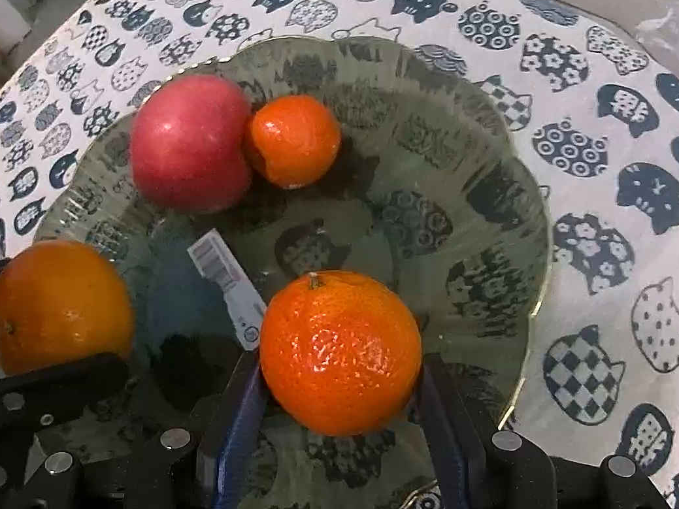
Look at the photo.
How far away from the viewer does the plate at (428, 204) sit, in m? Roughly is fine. Its depth is about 0.19 meters.
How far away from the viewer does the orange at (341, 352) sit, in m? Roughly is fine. Its depth is about 0.10 meters.
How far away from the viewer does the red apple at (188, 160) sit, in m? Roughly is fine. Its depth is about 0.16 meters.
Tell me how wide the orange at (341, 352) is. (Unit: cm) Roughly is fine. Probably around 4 centimeters.
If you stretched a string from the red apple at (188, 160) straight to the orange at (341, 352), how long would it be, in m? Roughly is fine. 0.12 meters or so.
